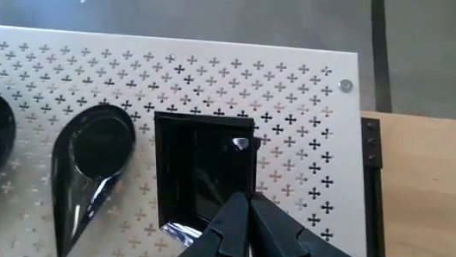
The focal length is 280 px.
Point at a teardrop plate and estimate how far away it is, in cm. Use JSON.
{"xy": [93, 173], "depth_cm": 16.3}
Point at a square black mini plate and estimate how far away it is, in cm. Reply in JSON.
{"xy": [202, 164], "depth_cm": 12.5}
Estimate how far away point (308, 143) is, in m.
0.18
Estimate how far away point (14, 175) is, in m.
0.18
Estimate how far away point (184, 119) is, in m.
0.12
